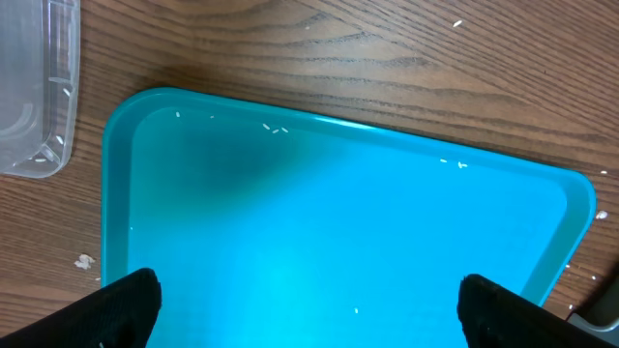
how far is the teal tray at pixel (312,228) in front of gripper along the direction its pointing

153 mm

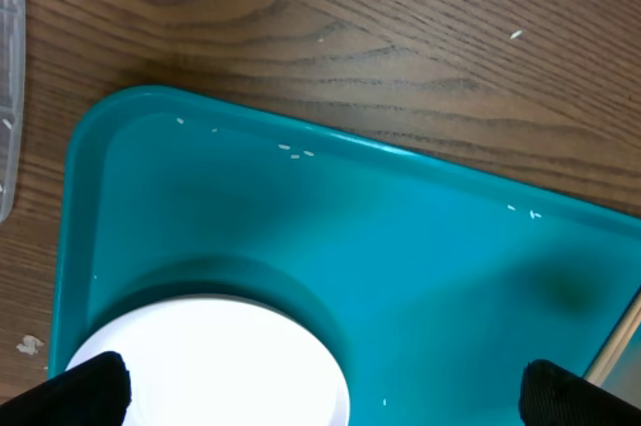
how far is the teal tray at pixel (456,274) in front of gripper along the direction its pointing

164 mm

